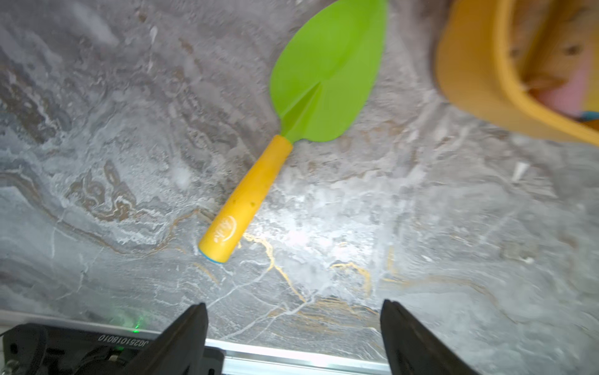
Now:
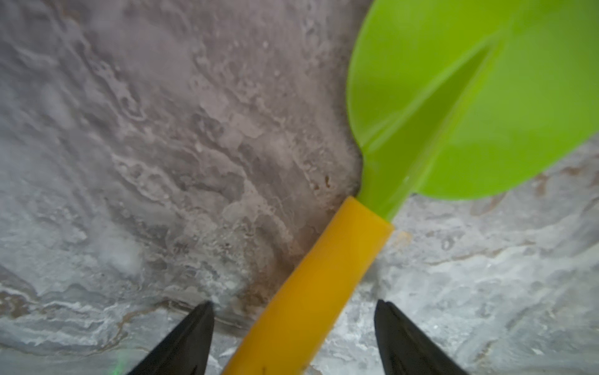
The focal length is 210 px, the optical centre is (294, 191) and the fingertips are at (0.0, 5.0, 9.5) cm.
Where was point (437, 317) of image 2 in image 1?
[347, 223]
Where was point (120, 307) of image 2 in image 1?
[174, 213]
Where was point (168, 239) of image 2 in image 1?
[203, 168]
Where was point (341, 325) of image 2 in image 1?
[293, 229]
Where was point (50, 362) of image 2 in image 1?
[125, 260]
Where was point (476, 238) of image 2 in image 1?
[348, 165]
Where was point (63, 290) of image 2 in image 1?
[149, 200]
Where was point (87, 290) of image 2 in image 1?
[160, 201]
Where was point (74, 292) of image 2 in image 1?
[154, 202]
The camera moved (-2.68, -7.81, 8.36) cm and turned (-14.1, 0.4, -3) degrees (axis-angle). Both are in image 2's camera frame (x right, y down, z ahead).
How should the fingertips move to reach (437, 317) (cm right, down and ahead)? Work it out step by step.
In image 1: (347, 223)
Lens distortion: small
Corrected for the turn = (347, 223) rotated by (14.1, -0.4, 3) degrees = (345, 174)
Parallax in y = 174 - 317 = -143 px
Pixels from centre = 174 - 191 = -17 px
Depth = (focal length * move down - pixels from centre * move ahead) / parallax = (210 * (-7.81) - (-17) * 8.36) / (-143) = (-1640.1 - (-142.12)) / (-143) = -1497.98 / (-143) = 10.5 cm
Right of the camera ~ 7.2 cm
Down from the camera ~ 5.9 cm
Offset = (right, down, depth) - fingertips = (7.2, 5.9, 10.5) - (0.0, 5.0, 9.5) = (7.2, 0.9, 1.0) cm
Between the fingers? no
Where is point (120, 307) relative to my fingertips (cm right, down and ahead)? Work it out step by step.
In image 1: (174, 213)
Lens distortion: small
Corrected for the turn = (174, 213) rotated by (14.1, -0.4, 3) degrees = (171, 155)
Parallax in y = 155 - 307 = -152 px
Pixels from centre = 155 - 191 = -36 px
Depth = (focal length * move down - pixels from centre * move ahead) / parallax = (210 * (-7.81) - (-36) * 8.36) / (-152) = (-1640.1 - (-300.96)) / (-152) = -1339.14 / (-152) = 8.8 cm
Right of the camera ~ -7.3 cm
Down from the camera ~ 4.6 cm
Offset = (right, down, depth) - fingertips = (-7.3, 4.6, 8.8) - (0.0, 5.0, 9.5) = (-7.3, -0.4, -0.7) cm
Between the fingers? no
